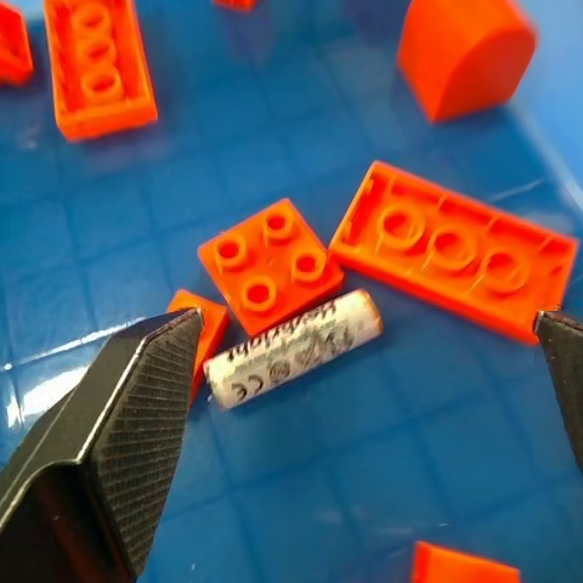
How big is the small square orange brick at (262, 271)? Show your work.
True size ≈ 3.2 cm
Endpoints: (223, 296), (317, 237)
Size in pixels = √((317 − 223)² + (296 − 237)²) = 111 px
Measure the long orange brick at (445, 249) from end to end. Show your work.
True size ≈ 6.3 cm
Endpoints: (348, 211), (562, 296)
Size in pixels = √((562 − 348)² + (296 − 211)²) = 230 px
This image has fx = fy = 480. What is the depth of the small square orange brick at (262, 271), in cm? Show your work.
Depth = focal length × true size / size in pixels = 480 × 3.2 / 111 = 13.8 cm
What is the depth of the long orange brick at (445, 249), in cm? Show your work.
Depth = focal length × true size / size in pixels = 480 × 6.3 / 230 = 13.1 cm
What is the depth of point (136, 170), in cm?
15.3
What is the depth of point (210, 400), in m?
0.128
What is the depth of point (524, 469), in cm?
12.1
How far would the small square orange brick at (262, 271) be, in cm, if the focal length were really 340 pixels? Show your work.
Depth = focal length × true size / size in pixels = 340 × 3.2 / 111 = 9.8 cm
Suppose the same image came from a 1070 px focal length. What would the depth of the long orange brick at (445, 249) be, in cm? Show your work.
Depth = focal length × true size / size in pixels = 1070 × 6.3 / 230 = 29.3 cm
